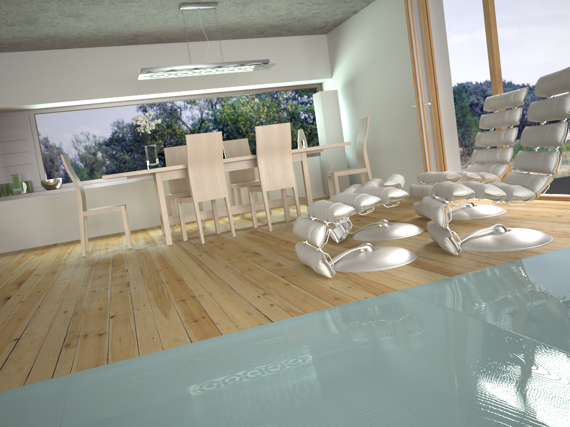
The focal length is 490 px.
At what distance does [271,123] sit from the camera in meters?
7.71

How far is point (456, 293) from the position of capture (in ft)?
7.05

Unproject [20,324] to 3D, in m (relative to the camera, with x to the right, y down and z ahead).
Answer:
(-1.42, 0.68, 2.65)

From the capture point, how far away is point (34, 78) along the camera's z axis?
621 centimetres

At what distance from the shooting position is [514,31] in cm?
439

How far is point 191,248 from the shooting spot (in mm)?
4395

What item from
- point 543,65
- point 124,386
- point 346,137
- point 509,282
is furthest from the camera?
point 346,137

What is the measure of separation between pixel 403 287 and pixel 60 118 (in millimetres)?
5871

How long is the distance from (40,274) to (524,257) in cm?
369

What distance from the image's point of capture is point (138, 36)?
20.5ft

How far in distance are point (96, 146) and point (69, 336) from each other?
16.5ft

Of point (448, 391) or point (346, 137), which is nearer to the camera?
point (448, 391)

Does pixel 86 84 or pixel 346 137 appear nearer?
pixel 86 84

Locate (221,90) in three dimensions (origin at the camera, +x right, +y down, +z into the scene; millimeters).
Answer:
(-931, -1585, 7210)

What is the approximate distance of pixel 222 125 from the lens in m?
7.46

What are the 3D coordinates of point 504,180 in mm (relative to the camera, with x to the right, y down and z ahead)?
(1409, -118, 3174)

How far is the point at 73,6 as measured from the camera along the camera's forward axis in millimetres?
4879

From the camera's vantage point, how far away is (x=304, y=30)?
7.07 meters

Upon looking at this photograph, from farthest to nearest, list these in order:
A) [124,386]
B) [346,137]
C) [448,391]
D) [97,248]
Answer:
[346,137]
[97,248]
[124,386]
[448,391]

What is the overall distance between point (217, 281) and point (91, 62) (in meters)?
4.61

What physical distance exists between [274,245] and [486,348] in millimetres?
2517

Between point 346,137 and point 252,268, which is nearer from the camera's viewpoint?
point 252,268

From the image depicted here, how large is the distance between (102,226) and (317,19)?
397 centimetres
